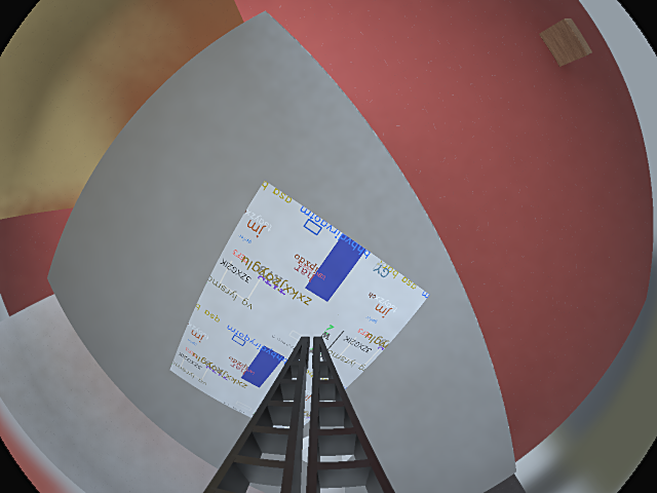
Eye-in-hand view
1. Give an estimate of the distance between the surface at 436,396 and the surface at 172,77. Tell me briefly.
roughly 0.552 m
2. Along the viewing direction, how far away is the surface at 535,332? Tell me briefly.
Somewhere near 1.054 m.
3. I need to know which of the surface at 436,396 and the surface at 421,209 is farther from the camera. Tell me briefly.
The surface at 436,396 is the more distant one.
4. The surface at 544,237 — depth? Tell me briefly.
It's roughly 0.927 m from the lens.
